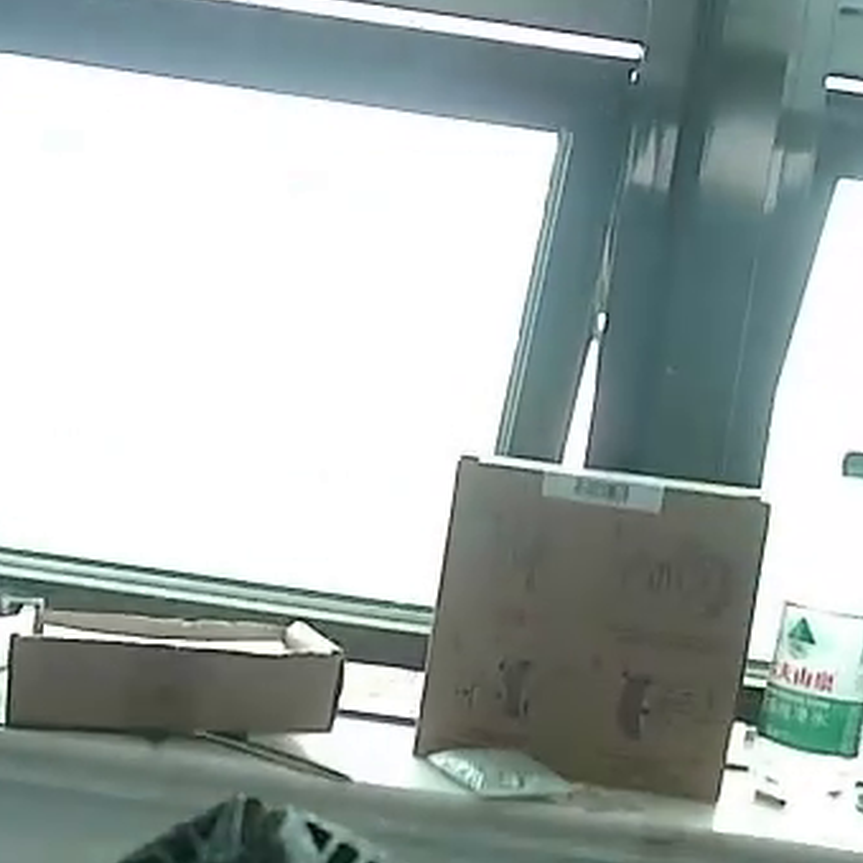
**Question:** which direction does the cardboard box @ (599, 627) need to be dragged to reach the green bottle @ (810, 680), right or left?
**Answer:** right

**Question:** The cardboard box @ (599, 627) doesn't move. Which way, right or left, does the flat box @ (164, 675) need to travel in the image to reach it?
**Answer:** right

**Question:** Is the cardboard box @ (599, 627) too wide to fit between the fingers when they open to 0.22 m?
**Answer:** no

